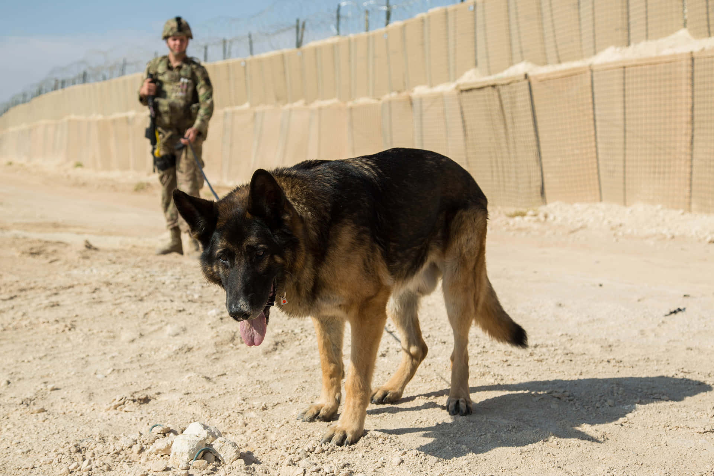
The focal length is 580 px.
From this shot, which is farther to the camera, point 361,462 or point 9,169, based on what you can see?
point 9,169

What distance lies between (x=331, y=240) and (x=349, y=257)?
14cm

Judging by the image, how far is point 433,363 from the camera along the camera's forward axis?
477cm

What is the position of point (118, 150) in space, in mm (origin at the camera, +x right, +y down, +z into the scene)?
(-9655, -3565, 23453)

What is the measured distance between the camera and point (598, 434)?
11.4 feet

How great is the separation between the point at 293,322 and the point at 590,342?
2.71 m

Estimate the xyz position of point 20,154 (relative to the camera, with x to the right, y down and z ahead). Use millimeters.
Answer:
(-20056, -4956, 34500)

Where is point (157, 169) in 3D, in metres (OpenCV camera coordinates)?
(-2.81, -0.97, 8.17)

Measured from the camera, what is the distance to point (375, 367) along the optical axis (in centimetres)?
376

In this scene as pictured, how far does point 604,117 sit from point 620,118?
29 centimetres

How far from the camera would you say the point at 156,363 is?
15.3ft

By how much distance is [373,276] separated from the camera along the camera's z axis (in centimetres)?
342

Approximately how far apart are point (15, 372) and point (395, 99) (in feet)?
36.5

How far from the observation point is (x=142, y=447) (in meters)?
3.27

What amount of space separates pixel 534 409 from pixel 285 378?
5.98ft

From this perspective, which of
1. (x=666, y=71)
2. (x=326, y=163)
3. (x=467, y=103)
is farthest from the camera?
(x=467, y=103)

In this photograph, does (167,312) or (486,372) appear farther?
(167,312)

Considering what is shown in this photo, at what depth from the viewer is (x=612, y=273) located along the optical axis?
747cm

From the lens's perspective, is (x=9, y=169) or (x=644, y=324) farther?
(x=9, y=169)

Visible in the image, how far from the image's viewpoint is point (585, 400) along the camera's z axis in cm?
401

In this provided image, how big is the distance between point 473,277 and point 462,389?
76 centimetres

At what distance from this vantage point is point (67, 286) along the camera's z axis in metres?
6.34

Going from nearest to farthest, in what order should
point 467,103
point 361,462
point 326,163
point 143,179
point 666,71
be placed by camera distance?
1. point 361,462
2. point 326,163
3. point 666,71
4. point 467,103
5. point 143,179
